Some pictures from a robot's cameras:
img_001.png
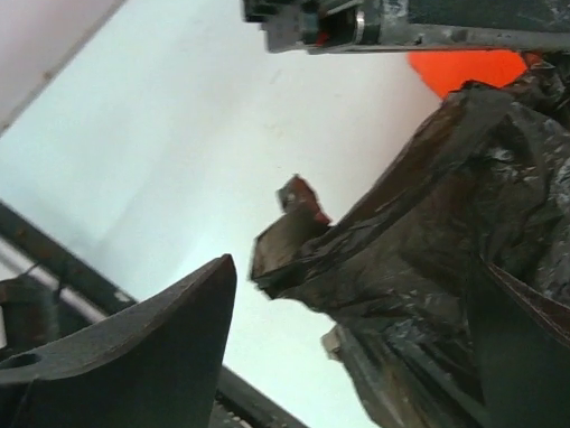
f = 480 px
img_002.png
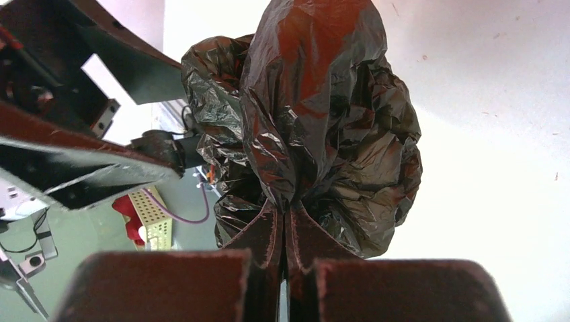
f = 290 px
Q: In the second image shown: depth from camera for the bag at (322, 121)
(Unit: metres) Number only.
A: 0.118
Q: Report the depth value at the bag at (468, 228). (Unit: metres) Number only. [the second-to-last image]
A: 0.155
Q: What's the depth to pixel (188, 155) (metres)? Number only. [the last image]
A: 0.555
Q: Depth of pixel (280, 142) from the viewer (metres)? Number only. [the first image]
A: 0.597
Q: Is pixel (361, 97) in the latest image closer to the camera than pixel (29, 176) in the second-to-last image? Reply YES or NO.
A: YES
